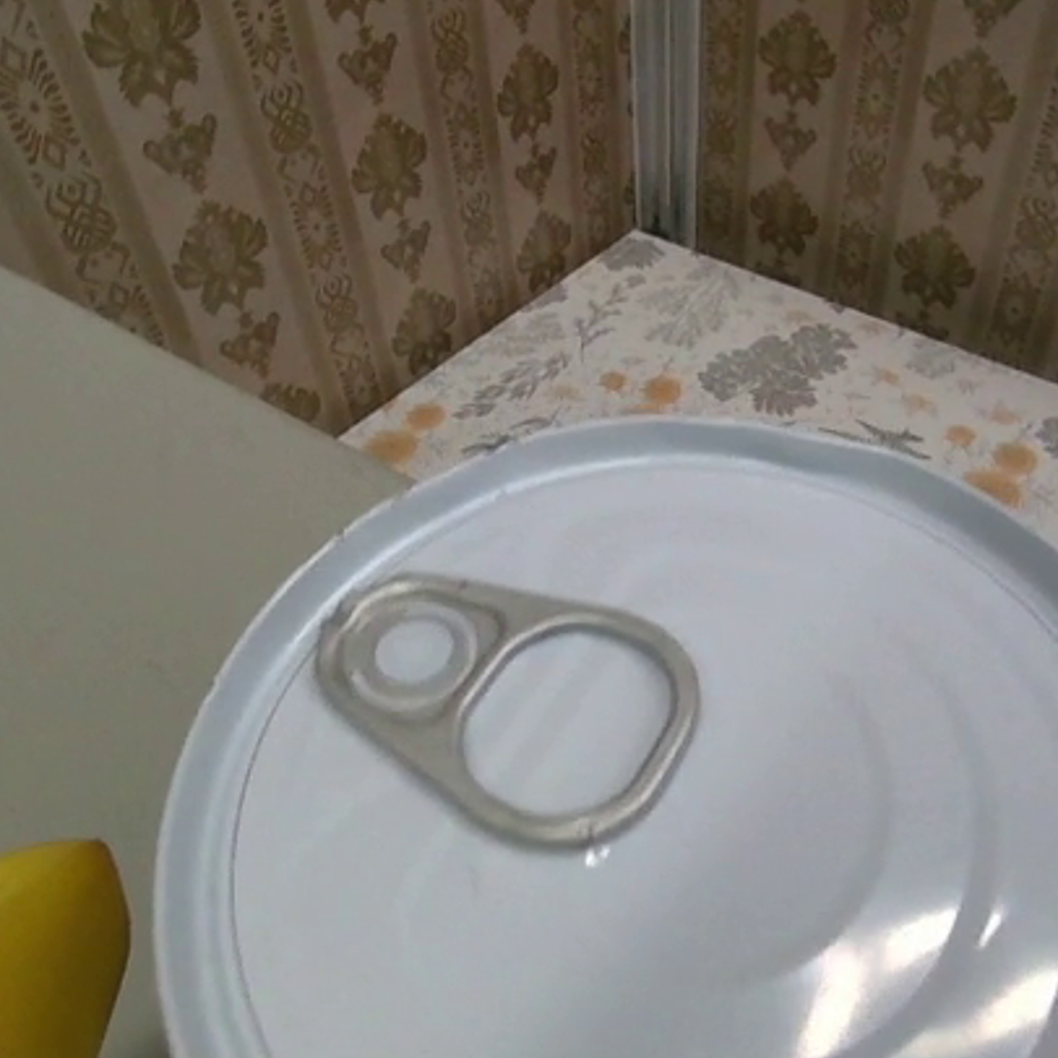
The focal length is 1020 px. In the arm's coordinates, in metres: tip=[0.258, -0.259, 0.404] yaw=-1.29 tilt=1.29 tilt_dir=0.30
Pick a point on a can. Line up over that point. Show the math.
Can: at (681, 775)
Going straight down, the gripper lands at: (596, 881)
Error right in the picture ≈ 0.008 m
Error up in the picture ≈ -0.002 m
Picture right, in the arm's axes = (cos(yaw), sin(yaw)) = (cos(-1.29), sin(-1.29)) = (0.277, -0.961)
Picture up, in the arm's axes = (-sin(yaw), cos(yaw)) = (0.961, 0.277)
Move = error right · picture right + error up · picture up = 0.008 · (0.277, -0.961) + (-0.002) · (0.961, 0.277) = (0.000, -0.008) m
Goal = tip + move = (0.258, -0.259) + (0.000, -0.008) = (0.258, -0.267) m
Distance to move = √(0.000² + (-0.008)²) = 0.008 m
Already lined up (within 0.02 m)? 0.008 < 0.02, so yes
